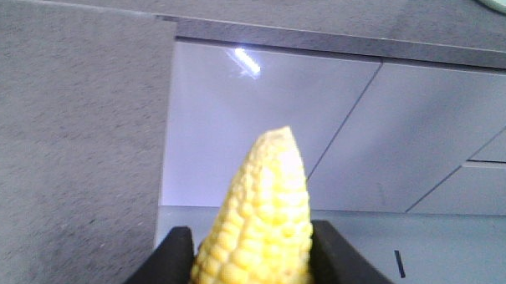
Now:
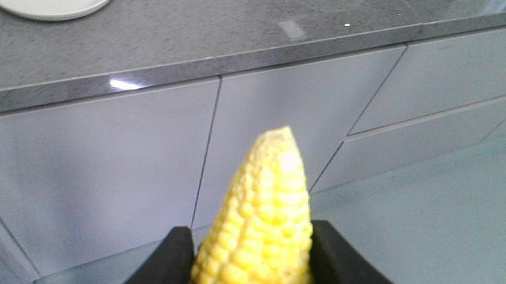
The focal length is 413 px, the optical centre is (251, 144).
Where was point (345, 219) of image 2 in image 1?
[434, 250]
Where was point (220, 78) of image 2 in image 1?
[381, 62]
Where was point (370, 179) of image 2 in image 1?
[468, 221]
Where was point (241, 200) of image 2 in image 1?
moved
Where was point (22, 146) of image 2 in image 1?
[213, 76]
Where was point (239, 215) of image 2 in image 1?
moved
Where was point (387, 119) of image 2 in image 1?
out of view
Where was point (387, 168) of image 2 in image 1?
[491, 213]
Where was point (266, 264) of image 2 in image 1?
moved
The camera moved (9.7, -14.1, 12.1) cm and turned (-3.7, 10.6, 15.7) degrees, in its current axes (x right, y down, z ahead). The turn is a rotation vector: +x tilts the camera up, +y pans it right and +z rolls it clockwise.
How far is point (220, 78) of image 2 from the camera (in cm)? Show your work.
Same point in image 1: (381, 62)
Lens distortion: small
With the camera's turn undone = (381, 62) rotated by (3.7, -10.6, -15.7) degrees = (273, 16)
Parallax in y = 16 - 78 = -62 px
Pixels from centre = 16 - 144 = -128 px
Depth = (focal length * move down - pixels from centre * move ahead) / parallax = (413 * (-14.1) - (-128) * 12.1) / (-62) = (-5823.3 - (-1548.8)) / (-62) = -4274.5 / (-62) = 68.9 cm
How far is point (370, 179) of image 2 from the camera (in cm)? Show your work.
Same point in image 1: (468, 221)
Lens distortion: small
With the camera's turn undone = (468, 221) rotated by (3.7, -10.6, -15.7) degrees = (386, 143)
Parallax in y = 143 - 179 = -36 px
Pixels from centre = 143 - 144 = -1 px
Depth = (focal length * move down - pixels from centre * move ahead) / parallax = (413 * (-14.1) - (-1) * 12.1) / (-36) = (-5823.3 - (-12.1)) / (-36) = -5811.2 / (-36) = 161.4 cm
